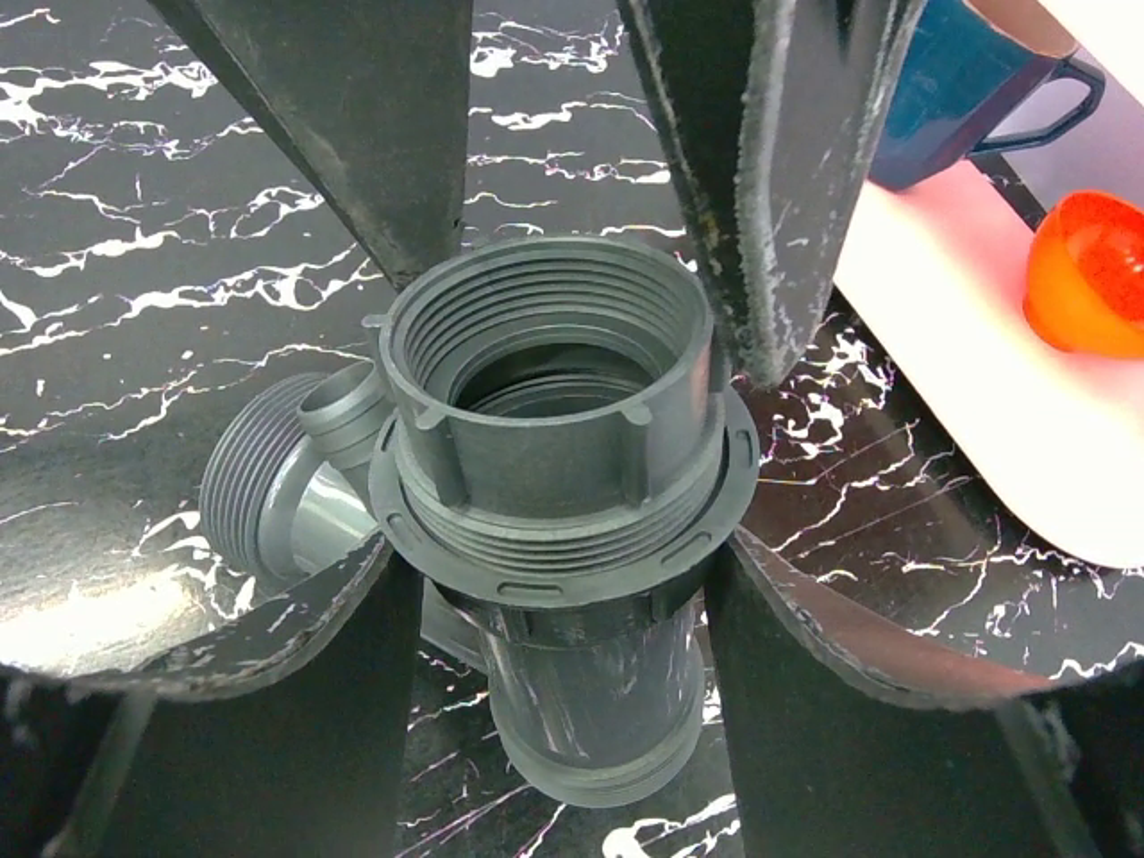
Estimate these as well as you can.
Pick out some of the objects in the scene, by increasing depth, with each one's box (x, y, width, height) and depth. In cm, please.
1. blue mug: [871, 0, 234, 191], 36.7 cm
2. orange cup: [1024, 191, 120, 168], 42.0 cm
3. white cutting board: [835, 163, 309, 404], 43.4 cm

